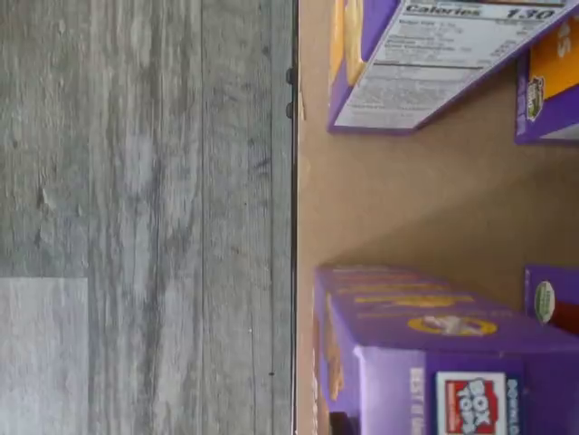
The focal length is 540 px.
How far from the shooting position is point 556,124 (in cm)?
26.5

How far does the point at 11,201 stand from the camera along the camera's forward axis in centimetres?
36.7

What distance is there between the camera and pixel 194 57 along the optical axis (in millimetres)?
374

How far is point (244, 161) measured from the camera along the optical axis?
375 millimetres

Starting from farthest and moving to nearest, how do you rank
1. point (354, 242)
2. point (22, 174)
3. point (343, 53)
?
point (22, 174), point (354, 242), point (343, 53)

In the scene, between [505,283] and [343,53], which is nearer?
[343,53]

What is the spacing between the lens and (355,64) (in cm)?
18.9

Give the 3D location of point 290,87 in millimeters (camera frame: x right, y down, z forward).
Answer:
(-4, -96, 377)

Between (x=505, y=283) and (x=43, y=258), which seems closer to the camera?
(x=505, y=283)

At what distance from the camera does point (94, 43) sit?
0.370 m

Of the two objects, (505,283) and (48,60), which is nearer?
(505,283)

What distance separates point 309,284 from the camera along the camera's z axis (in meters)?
0.308

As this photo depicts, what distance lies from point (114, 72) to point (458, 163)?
233 mm

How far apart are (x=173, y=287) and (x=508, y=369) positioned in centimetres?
29.2

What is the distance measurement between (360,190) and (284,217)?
8.3 cm

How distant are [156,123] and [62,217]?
0.089 m

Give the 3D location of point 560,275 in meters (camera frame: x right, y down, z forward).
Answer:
(0.129, 0.023, 0.269)

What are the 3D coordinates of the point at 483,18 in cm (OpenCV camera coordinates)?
(4.7, -5.3, 13.9)

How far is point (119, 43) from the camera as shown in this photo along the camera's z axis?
371mm

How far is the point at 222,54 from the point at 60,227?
0.525ft

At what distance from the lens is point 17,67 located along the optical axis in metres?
0.368

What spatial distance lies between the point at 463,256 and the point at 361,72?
0.511ft

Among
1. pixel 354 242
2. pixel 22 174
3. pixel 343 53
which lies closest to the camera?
pixel 343 53
